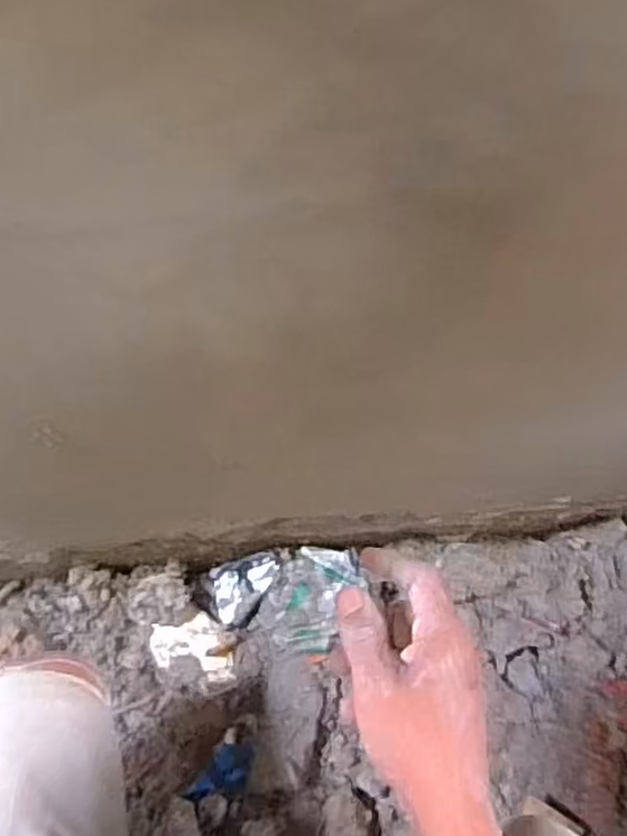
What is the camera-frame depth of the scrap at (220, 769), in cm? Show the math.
Opposite edges: (237, 742), (195, 802)
Actual size across the view ≈ 7.4 cm
Size in pixels = √((237 − 195)² + (802 − 742)²) = 73 px
Focal length ≈ 780 px
Depth = focal length × actual size / size in pixels = 780 × 7.4 / 73 = 79.1 cm
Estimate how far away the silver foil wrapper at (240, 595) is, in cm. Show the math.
Opposite edges: (197, 583), (274, 583)
Actual size across the view ≈ 8.4 cm
Size in pixels = 274 − 197 = 77 px
Depth = focal length × actual size / size in pixels = 780 × 8.4 / 77 = 85.1 cm
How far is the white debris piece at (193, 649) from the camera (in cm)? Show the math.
Opposite edges: (148, 646), (235, 646)
Actual size across the view ≈ 9.6 cm
Size in pixels = 235 − 148 = 87 px
Depth = focal length × actual size / size in pixels = 780 × 9.6 / 87 = 86.1 cm
